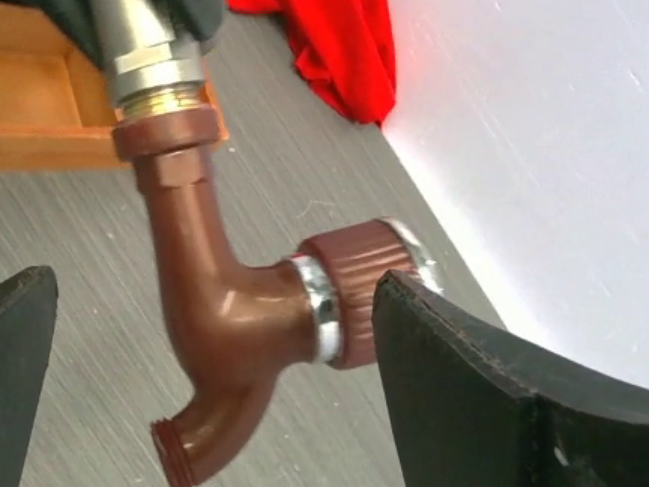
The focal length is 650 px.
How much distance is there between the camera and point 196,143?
149mm

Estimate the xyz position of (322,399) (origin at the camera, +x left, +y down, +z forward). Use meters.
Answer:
(0.004, 0.115, 0.497)

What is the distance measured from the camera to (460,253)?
2.318 ft

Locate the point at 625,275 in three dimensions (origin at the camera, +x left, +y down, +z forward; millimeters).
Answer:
(-276, 29, 657)

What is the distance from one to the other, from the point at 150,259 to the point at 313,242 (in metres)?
0.284

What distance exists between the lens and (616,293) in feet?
2.196

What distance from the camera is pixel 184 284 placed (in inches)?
5.95

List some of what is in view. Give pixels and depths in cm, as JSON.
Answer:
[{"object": "faucet", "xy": [232, 302], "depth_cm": 15.2}]

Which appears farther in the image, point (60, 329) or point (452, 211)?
point (452, 211)

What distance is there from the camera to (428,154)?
0.698 m

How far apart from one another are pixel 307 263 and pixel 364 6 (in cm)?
49.4

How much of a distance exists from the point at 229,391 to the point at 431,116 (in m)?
0.563

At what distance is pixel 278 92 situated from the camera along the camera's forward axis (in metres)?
0.594

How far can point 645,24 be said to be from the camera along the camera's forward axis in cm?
55.7

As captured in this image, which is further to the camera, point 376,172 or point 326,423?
point 376,172

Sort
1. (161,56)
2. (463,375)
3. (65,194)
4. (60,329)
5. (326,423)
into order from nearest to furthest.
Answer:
(463,375), (161,56), (60,329), (65,194), (326,423)

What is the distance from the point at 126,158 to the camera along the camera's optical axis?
15.0cm

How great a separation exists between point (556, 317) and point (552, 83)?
0.242 metres
